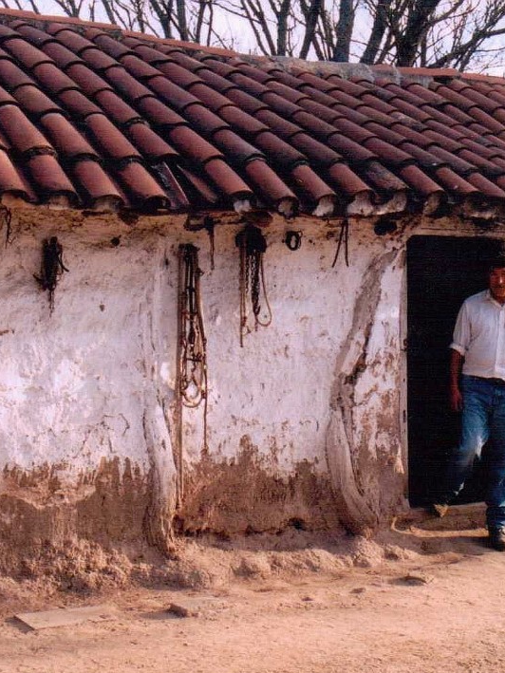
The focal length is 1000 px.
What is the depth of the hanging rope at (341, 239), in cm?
586.7
